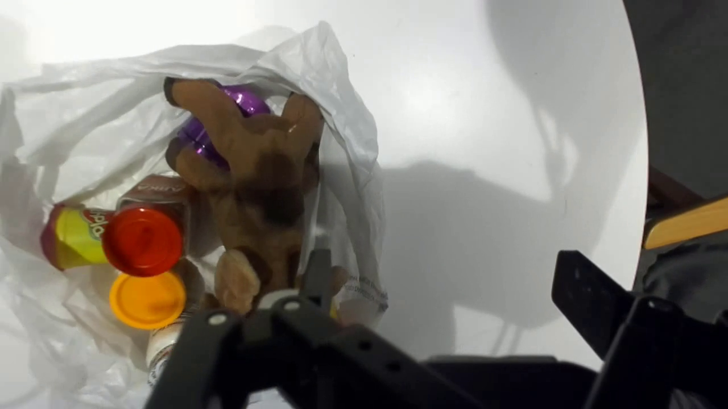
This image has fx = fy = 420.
**Question:** Depth difference? the surface at column 171, row 133 vs. the surface at column 600, row 284. (Unit: centimetres)
**Answer:** Along the viewing axis, the surface at column 171, row 133 lies beyond the surface at column 600, row 284 by 17cm.

**Question:** Roughly how far is the surface at column 390, row 170 from the surface at column 600, row 284 in the actual scene? (Unit: centimetres)
**Answer:** The actual distance between the surface at column 390, row 170 and the surface at column 600, row 284 is close to 27cm.

**Question:** How far from the camera would you say the surface at column 667, row 65 is? (Unit: centimetres)
**Answer:** The distance from the camera to the surface at column 667, row 65 is 133cm.

**Question:** Quick one: depth of the surface at column 31, row 158? (Unit: centimetres)
**Answer:** The surface at column 31, row 158 sits 27cm from the camera.

**Question:** How far off is the surface at column 365, row 50 from whoever took this picture? (Unit: centimetres)
**Answer:** Seen from the camera, the surface at column 365, row 50 lies at a depth of 35cm.

**Question:** How far back from the lens is the surface at column 401, row 116? (Unit: centimetres)
**Answer:** From the look of it, the surface at column 401, row 116 is 38cm from the camera.

**Question:** What's the distance between the surface at column 667, row 65 and the surface at column 171, row 133? (Unit: centimetres)
**Answer:** The vector from the surface at column 667, row 65 to the surface at column 171, row 133 has a length of 156cm.

